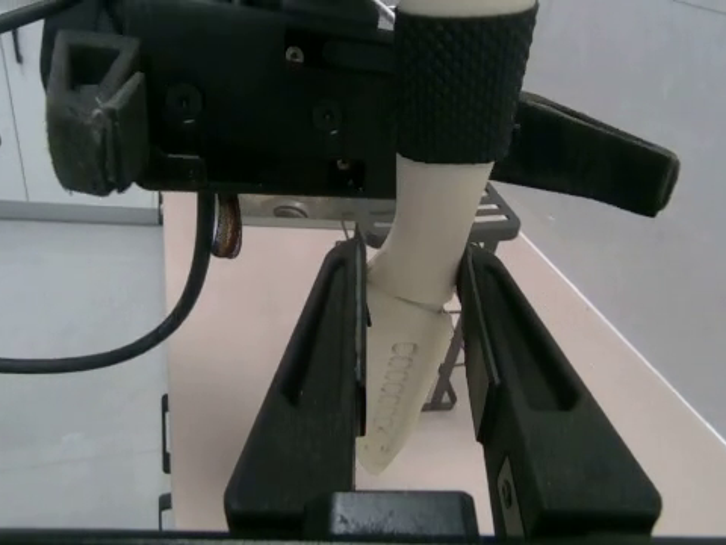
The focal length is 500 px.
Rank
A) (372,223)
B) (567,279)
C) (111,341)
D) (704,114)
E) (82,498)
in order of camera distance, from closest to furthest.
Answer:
(372,223) < (704,114) < (567,279) < (82,498) < (111,341)

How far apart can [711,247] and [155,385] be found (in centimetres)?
126.2

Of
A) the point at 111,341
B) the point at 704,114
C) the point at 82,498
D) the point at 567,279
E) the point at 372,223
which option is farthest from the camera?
the point at 111,341

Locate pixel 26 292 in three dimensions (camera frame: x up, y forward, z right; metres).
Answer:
(-0.062, 1.509, -1.017)

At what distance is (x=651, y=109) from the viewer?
616 mm

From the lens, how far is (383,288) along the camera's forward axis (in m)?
0.123

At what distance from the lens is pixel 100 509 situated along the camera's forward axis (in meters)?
1.042

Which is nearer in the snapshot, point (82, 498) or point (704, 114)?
point (704, 114)

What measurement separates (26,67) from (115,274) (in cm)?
65.2

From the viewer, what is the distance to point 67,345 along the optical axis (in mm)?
1368

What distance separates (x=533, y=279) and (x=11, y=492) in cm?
113.4

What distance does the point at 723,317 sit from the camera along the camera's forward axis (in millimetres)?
533

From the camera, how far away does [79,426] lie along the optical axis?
3.894ft

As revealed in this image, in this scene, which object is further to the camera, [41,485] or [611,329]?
[41,485]

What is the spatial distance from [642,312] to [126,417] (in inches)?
45.66

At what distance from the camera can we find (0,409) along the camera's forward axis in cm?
118.9

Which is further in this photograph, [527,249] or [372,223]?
[527,249]

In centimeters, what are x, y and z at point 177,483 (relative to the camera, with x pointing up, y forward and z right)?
(-15.9, 37.2, -13.9)

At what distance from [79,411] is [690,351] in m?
1.287

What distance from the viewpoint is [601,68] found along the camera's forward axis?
0.689 metres

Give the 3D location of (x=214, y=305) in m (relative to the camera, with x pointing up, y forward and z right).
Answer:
(-0.036, 0.537, -0.160)

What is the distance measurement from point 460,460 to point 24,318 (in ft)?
4.708

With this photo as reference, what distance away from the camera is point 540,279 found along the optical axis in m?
0.748
